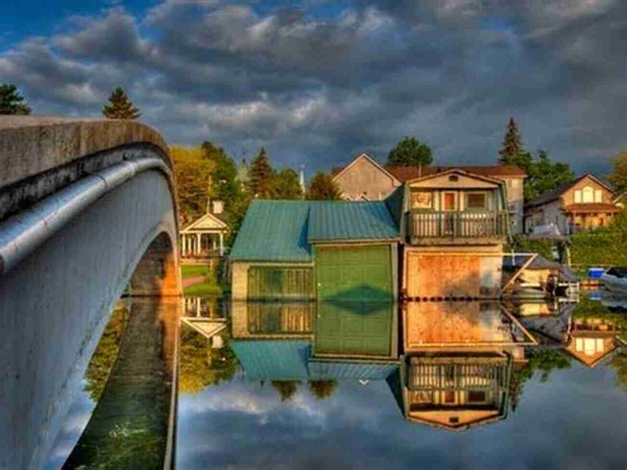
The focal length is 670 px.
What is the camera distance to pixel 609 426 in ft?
37.0

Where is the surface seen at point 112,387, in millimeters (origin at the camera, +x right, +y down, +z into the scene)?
(-3745, 2852, 12506)

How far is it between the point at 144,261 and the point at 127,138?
16.7m

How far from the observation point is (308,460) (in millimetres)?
9453

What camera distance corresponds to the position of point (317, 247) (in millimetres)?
33250

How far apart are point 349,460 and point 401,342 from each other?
11.1m

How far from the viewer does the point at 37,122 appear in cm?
337

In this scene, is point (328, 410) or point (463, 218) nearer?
point (328, 410)

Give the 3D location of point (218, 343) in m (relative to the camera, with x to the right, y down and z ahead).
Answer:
(-2.89, 3.29, 20.33)

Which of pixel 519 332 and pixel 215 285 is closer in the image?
pixel 519 332

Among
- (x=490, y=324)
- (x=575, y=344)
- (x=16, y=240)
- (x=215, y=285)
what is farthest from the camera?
(x=215, y=285)

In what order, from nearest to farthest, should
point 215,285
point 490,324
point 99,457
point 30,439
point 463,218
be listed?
point 30,439 → point 99,457 → point 490,324 → point 463,218 → point 215,285

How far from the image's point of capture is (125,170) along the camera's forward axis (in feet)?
21.8

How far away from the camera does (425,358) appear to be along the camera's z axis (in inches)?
695

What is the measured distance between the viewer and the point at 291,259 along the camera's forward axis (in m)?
32.8

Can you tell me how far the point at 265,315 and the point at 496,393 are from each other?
15.4m

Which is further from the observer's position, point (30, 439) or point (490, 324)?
point (490, 324)

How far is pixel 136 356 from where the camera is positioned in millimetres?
16030

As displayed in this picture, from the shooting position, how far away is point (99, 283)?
20.2 feet

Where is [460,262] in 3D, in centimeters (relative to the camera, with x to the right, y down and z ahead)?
(726, 136, 3310)

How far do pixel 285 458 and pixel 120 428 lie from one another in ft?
8.03

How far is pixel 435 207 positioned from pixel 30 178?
1319 inches

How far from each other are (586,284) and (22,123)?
46.0 meters
